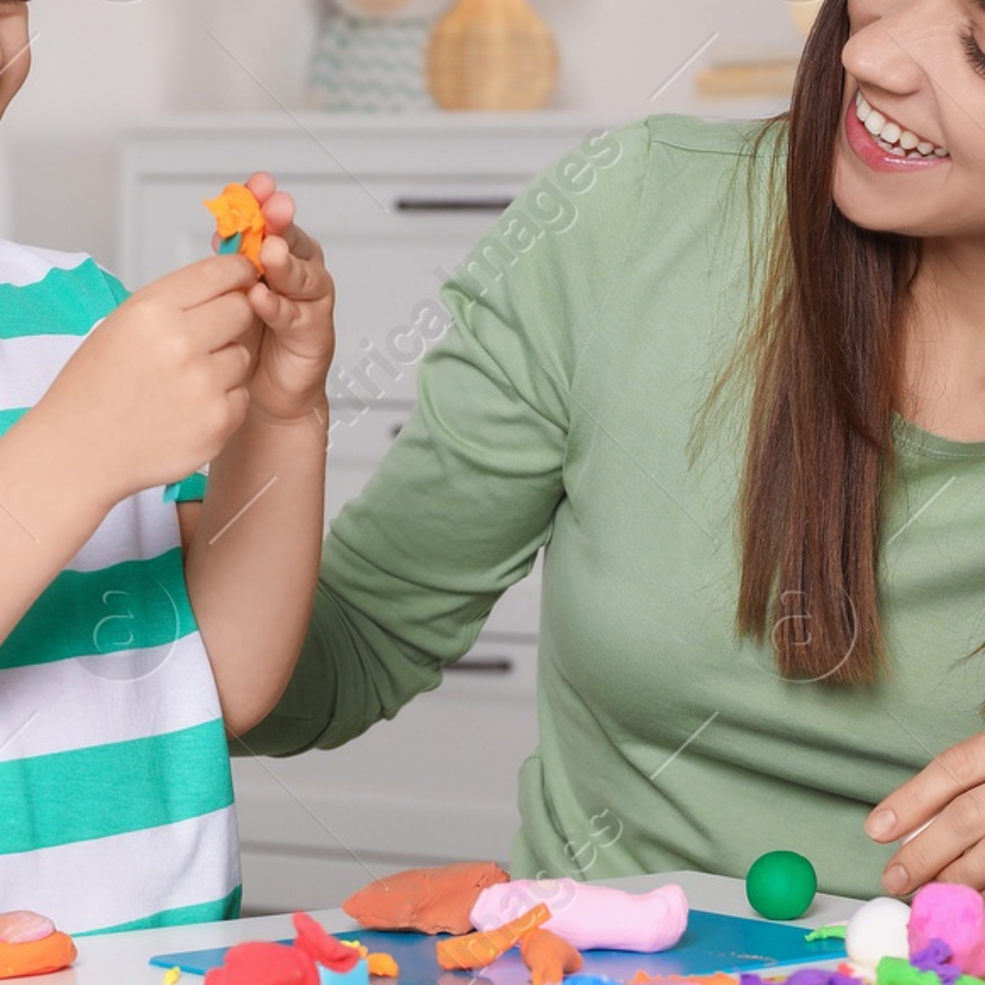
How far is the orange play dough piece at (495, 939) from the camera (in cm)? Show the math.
Edge pixels: (438, 961), (549, 918)
True size ≈ 3.6 cm
Size in the image = √((549 − 438)² + (961 − 918)²) = 119 px
Focal length ≈ 2460 px
Depth = focal length × true size / size in the image = 2460 × 3.6 / 119 = 74.4 cm
